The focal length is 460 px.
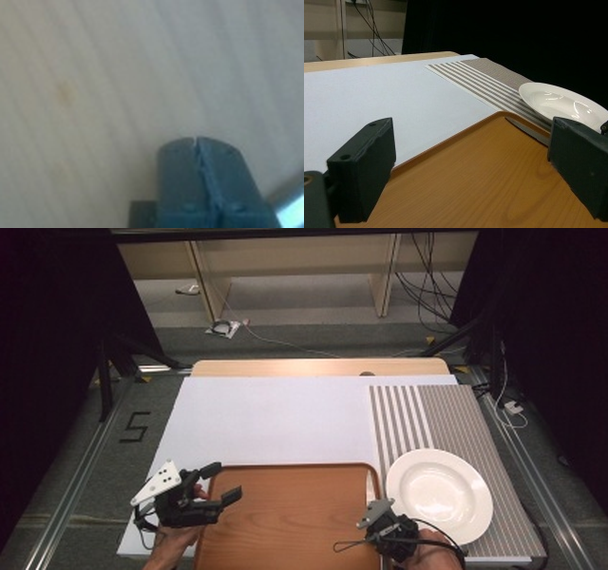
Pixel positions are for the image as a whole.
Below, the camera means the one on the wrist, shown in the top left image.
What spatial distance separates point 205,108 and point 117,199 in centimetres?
3.2

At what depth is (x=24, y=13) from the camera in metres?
0.118

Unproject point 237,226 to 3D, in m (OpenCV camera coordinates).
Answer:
(0.014, 0.018, 0.073)

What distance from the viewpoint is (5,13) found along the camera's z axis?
11.7cm

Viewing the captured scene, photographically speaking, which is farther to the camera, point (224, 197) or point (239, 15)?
point (239, 15)

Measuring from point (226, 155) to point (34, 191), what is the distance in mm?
50

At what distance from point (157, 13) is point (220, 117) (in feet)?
0.103

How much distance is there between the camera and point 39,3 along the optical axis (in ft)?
0.388

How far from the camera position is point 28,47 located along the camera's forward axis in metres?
0.117

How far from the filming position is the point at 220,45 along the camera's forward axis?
121 mm

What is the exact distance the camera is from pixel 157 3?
0.396 ft

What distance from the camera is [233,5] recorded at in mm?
122

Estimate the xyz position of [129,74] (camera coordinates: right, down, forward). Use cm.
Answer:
(-0.6, -1.0, 11.8)

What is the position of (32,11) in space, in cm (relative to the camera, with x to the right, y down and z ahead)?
(-3.0, -2.6, 11.8)

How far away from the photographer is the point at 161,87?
0.118 metres

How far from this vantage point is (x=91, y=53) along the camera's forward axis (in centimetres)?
11.8

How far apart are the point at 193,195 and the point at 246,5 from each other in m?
0.064

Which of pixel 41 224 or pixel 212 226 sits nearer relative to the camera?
pixel 212 226

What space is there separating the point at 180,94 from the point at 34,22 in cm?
4.1
